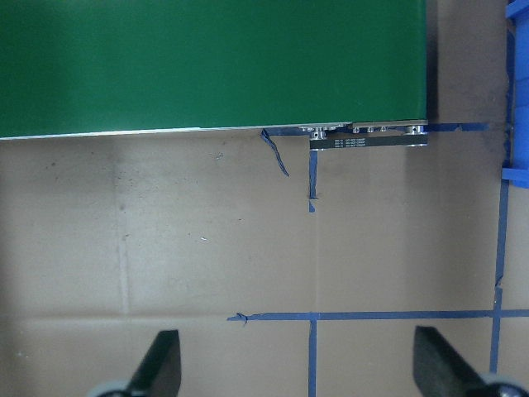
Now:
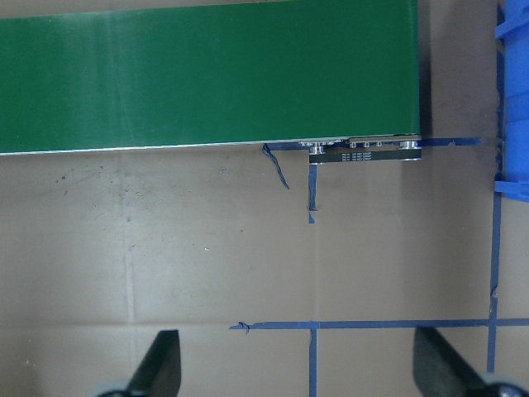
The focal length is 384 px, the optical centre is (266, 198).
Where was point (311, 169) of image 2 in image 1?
[311, 155]
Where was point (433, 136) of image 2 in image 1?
[439, 120]
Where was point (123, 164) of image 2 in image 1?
[116, 150]
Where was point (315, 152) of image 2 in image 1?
[316, 137]
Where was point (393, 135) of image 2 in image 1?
[399, 119]
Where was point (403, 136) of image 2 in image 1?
[409, 120]
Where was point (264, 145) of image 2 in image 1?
[263, 131]
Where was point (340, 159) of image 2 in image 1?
[342, 144]
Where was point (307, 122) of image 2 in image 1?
[308, 106]
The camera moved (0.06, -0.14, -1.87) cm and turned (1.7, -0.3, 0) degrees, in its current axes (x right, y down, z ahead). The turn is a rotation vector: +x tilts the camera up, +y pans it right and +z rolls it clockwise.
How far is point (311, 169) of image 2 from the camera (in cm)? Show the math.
Same point in image 1: (311, 155)
Lens distortion: small
With the camera's turn undone = (311, 155) rotated by (-1.7, 0.3, 0) degrees = (313, 166)
Disparity in y = 166 − 169 = -3 px, too small to triangulate
Depth by eye ≈ 49.9 cm
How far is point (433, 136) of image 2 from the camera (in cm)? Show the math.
Same point in image 1: (439, 120)
Lens distortion: small
With the camera's turn undone = (439, 120) rotated by (-1.7, 0.3, 0) degrees = (440, 132)
Disparity in x = 440 − 433 = 7 px, too small to triangulate
Depth by eye ≈ 49.1 cm
